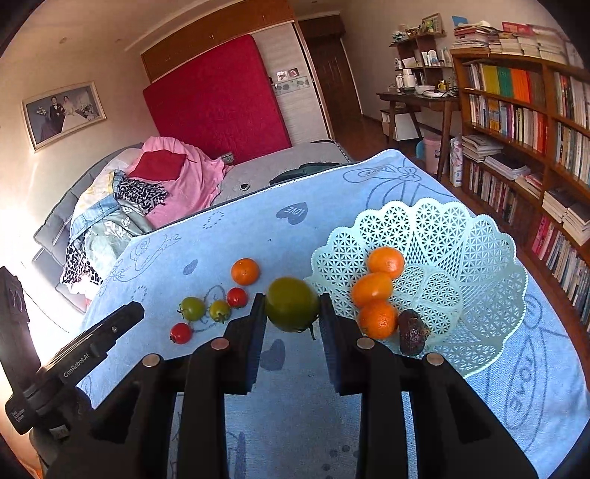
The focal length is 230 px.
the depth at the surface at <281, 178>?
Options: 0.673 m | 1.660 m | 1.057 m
1.057 m
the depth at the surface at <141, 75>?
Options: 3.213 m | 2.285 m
2.285 m
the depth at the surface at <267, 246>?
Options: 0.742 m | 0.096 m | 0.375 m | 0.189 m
0.375 m
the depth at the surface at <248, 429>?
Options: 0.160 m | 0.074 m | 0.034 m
0.160 m
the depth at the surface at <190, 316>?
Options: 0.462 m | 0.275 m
0.275 m
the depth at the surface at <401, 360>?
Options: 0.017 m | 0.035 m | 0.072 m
0.072 m
